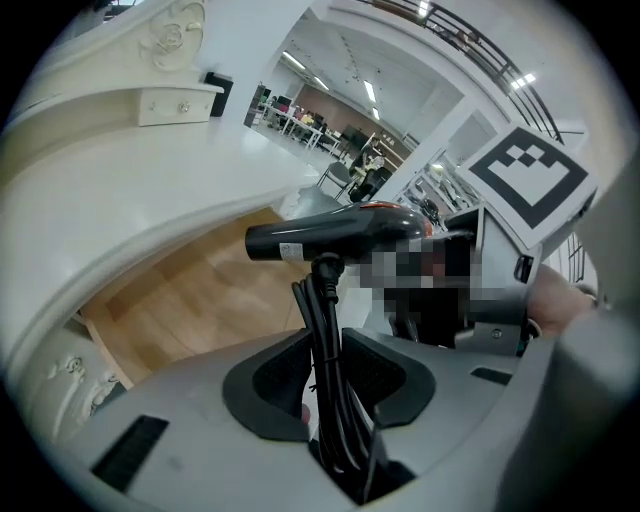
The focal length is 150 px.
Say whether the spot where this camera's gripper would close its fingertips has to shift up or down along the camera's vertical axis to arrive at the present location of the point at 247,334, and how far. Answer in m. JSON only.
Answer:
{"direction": "down", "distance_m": 0.062}

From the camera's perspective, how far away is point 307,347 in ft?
0.31

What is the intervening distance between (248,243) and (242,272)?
134mm

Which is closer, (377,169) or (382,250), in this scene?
(382,250)

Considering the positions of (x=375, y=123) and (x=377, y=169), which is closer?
(x=377, y=169)

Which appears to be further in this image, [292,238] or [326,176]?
[326,176]

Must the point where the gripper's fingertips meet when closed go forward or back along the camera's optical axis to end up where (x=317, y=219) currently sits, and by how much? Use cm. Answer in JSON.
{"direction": "forward", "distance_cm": 2.7}

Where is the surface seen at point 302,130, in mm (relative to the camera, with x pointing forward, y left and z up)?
(3894, 622, 3960)

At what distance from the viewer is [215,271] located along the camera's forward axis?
22.0cm

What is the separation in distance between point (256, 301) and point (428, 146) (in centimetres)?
249.1

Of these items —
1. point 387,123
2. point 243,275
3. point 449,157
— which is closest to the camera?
point 243,275

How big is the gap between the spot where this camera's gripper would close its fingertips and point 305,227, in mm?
87

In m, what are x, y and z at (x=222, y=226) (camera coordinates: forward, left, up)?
(0.270, 0.201, 0.062)

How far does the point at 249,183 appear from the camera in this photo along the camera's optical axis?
0.18 metres

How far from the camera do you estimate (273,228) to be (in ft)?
0.46

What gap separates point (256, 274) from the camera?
0.853 feet

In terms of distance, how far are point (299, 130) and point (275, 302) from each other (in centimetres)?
548.7

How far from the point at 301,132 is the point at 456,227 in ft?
18.19

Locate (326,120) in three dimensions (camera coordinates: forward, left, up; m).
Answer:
(3.872, -0.130, 4.384)

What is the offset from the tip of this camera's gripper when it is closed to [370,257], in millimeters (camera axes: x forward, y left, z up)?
(24, -36, 53)

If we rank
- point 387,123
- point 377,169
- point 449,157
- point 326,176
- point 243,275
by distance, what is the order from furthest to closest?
point 387,123 > point 326,176 > point 377,169 > point 449,157 > point 243,275

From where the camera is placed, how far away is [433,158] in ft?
4.88

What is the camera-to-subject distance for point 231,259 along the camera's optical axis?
0.25m

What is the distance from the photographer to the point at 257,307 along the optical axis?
0.23 metres

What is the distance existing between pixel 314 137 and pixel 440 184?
13.431 feet

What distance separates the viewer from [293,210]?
0.41 m

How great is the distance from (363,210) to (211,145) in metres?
0.28
